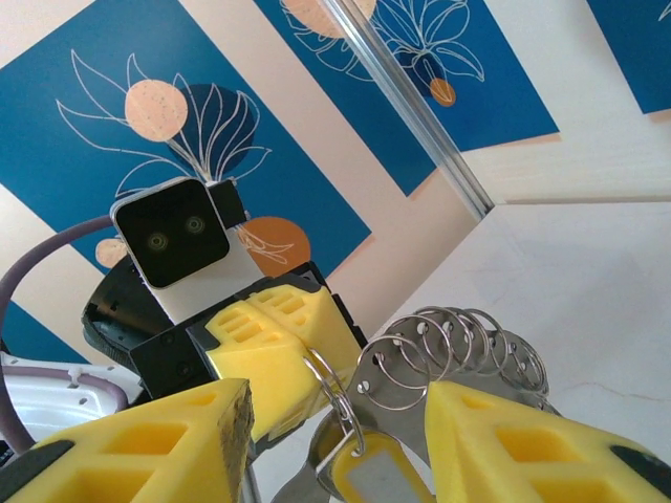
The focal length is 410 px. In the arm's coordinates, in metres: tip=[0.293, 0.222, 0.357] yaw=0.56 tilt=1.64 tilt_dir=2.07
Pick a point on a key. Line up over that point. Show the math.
Key: pixel (364, 479)
Going straight down, the gripper lands: below the image
Offset right in the image ≈ -0.021 m
Offset up in the image ≈ 0.016 m
Image right, in the arm's axes = (cos(yaw), sin(yaw)) = (cos(0.56), sin(0.56)) = (0.847, 0.531)
Image up, in the arm's axes = (-sin(yaw), cos(yaw)) = (-0.531, 0.847)
Move = offset right × image right + offset up × image up = -0.021 × (0.847, 0.531) + 0.016 × (-0.531, 0.847) = (-0.026, 0.002) m
New position = tip + move = (0.293, 0.222) + (-0.026, 0.002) = (0.267, 0.224) m
Length of the move = √((-0.026)² + 0.002²) = 0.026 m
Already lined up (within 0.02 m)? 0.026 ≥ 0.02, so no
